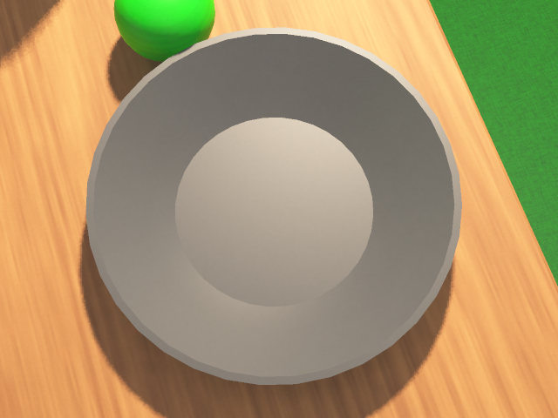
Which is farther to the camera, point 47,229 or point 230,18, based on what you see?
point 230,18

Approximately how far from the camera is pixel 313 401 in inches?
12.34

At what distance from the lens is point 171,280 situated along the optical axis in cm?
31.8

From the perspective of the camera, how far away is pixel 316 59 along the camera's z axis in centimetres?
33.7

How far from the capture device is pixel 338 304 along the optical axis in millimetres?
317

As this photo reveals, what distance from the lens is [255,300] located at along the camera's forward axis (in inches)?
12.65

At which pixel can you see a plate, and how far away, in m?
(274, 205), 0.333 m

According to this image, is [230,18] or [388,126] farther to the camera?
[230,18]

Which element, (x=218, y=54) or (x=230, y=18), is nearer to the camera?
(x=218, y=54)

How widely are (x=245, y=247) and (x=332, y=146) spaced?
0.058 m

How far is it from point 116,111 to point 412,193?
125 millimetres

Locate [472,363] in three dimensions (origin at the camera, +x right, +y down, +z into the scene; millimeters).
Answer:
(77, 62, 318)

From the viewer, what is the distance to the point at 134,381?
12.43 inches

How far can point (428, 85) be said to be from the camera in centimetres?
35.4

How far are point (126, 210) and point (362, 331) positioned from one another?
0.105 m

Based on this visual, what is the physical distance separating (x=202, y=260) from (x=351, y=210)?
0.214ft

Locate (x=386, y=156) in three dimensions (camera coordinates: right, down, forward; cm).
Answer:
(4.5, -2.2, 33.4)

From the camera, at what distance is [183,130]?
338 millimetres
